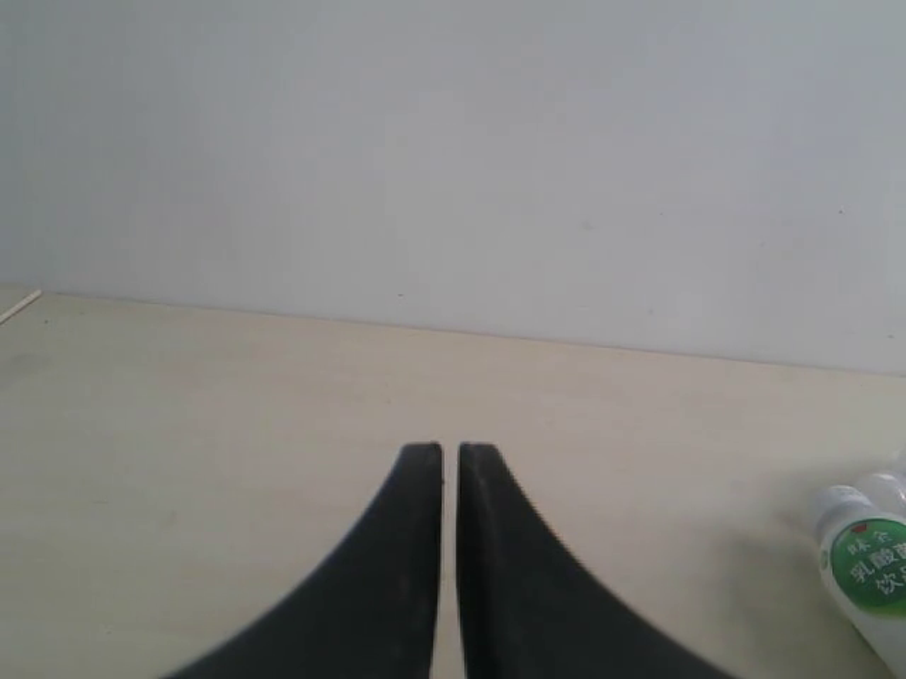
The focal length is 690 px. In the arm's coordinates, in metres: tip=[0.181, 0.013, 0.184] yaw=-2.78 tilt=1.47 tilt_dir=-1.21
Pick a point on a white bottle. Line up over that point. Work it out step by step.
White bottle: at (859, 536)
Spot straight below the gripper: below the image
Gap right in the image ≈ 0.238 m
Gap up in the image ≈ 0.194 m
Image right, in the arm's axes = (cos(yaw), sin(yaw)) = (cos(-2.78), sin(-2.78)) = (-0.935, -0.354)
Image up, in the arm's axes = (-sin(yaw), cos(yaw)) = (0.354, -0.935)
Move = gap right × image right + gap up × image up = 0.238 × (-0.935, -0.354) + 0.194 × (0.354, -0.935) = (-0.154, -0.266) m
Goal = tip + move = (0.181, 0.013) + (-0.154, -0.266) = (0.027, -0.253) m
Distance to move = √((-0.154)² + (-0.266)²) = 0.307 m
Lined up before the move (within 0.02 m)? 0.307 ≥ 0.02, so no
